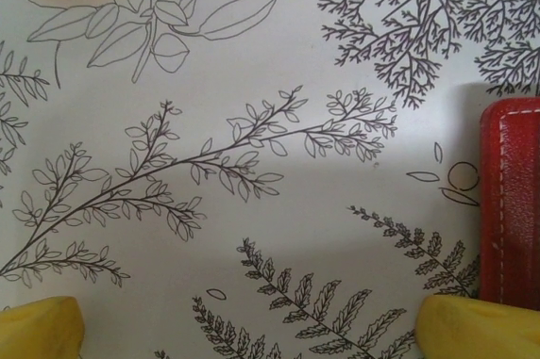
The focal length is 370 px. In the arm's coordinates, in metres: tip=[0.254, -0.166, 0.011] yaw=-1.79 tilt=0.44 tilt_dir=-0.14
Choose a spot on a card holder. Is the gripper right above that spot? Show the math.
Card holder: at (514, 159)
Where the gripper would land: (261, 310)
Offset right in the picture ≈ 0.056 m
Offset up in the picture ≈ 0.038 m
Picture right, in the arm's axes = (cos(yaw), sin(yaw)) = (cos(-1.79), sin(-1.79)) = (-0.217, -0.976)
Picture up, in the arm's axes = (-sin(yaw), cos(yaw)) = (0.976, -0.217)
Move = offset right × picture right + offset up × picture up = 0.056 × (-0.217, -0.976) + 0.038 × (0.976, -0.217) = (0.025, -0.063) m
Goal = tip + move = (0.254, -0.166) + (0.025, -0.063) = (0.279, -0.229) m
Length of the move = √(0.025² + (-0.063)²) = 0.068 m
Lined up (within 0.02 m)? 0.068 ≥ 0.02, so no
